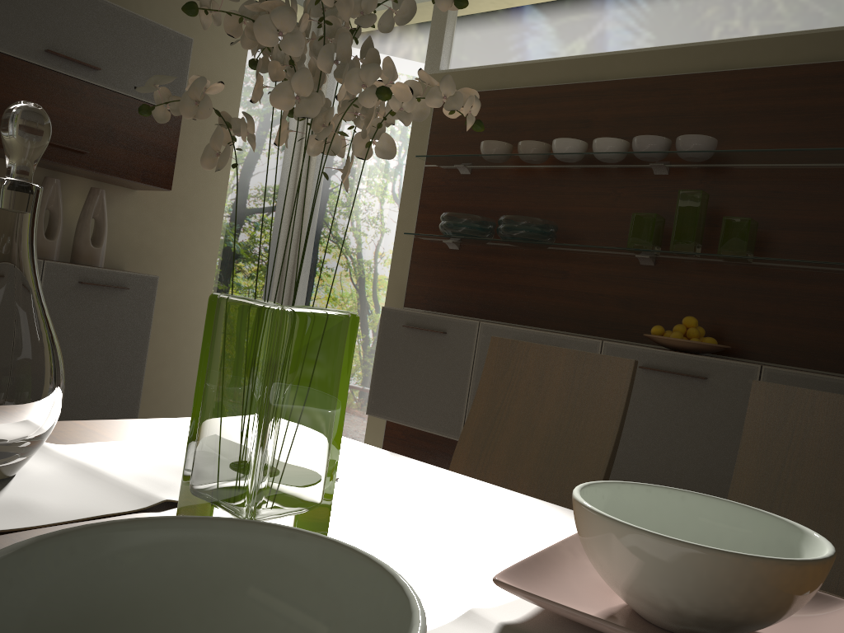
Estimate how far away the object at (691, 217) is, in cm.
300.6
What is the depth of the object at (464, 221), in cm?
370.1
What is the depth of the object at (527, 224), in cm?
348.7
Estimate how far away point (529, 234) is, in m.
3.45
